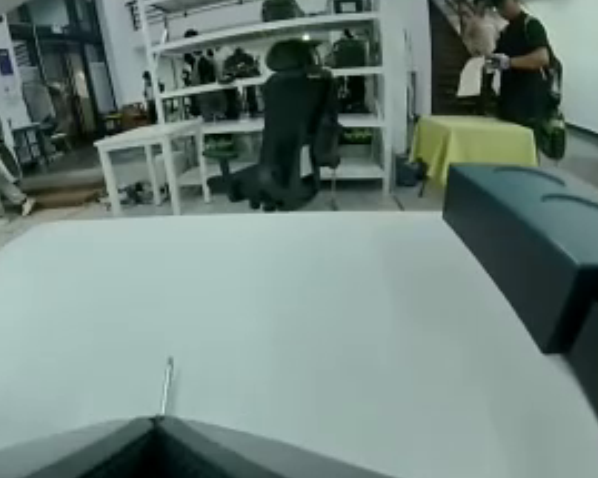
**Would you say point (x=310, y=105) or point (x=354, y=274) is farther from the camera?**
point (x=310, y=105)

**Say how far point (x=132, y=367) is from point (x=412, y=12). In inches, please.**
about 221.9 inches

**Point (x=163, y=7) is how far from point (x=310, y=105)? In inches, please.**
about 82.2 inches

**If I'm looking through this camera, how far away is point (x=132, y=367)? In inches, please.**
about 8.2 inches

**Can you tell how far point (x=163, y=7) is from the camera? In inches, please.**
about 103.7 inches

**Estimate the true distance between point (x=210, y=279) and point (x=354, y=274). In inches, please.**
about 5.4 inches

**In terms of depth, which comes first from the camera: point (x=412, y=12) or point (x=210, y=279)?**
point (x=210, y=279)

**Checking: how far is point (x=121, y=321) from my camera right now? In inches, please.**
about 9.9 inches

